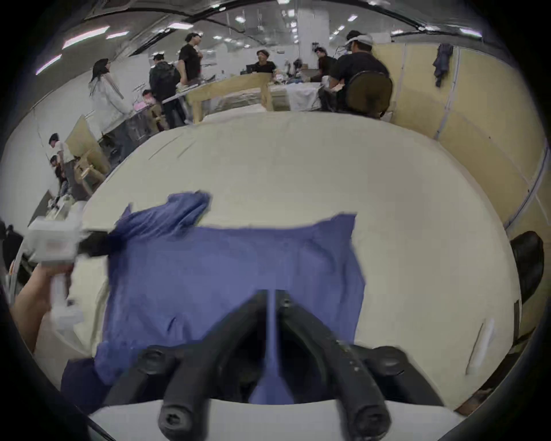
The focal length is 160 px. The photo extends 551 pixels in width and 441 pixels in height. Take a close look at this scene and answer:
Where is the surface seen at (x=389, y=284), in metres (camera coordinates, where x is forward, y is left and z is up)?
(0.203, -0.180, -0.099)

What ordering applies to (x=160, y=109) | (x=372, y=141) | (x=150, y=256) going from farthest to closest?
(x=160, y=109)
(x=372, y=141)
(x=150, y=256)

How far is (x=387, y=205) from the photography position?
0.986ft

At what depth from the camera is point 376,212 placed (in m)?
0.291

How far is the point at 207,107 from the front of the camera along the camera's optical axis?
1440mm

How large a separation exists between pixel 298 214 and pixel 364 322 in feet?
0.710

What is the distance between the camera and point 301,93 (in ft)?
4.563

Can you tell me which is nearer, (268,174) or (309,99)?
(268,174)

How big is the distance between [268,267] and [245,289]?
45 mm

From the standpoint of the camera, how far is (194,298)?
0.669 ft

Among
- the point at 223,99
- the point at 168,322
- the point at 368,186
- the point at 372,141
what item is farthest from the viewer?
the point at 223,99

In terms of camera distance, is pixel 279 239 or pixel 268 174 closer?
pixel 279 239

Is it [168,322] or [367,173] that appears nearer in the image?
[168,322]

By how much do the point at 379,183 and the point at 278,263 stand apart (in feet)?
1.050

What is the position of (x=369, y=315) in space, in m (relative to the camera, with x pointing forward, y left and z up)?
(0.181, -0.133, -0.134)

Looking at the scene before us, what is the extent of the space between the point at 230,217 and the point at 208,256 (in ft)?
0.309

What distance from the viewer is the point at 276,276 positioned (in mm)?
219

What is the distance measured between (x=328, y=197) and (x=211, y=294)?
282 millimetres

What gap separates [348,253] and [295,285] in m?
0.098

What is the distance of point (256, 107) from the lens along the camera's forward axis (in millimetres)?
1049

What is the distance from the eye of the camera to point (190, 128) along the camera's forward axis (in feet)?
2.546

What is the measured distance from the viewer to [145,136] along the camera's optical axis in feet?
9.597

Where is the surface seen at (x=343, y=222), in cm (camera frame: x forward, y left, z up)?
(27.3, -12.1, -0.3)
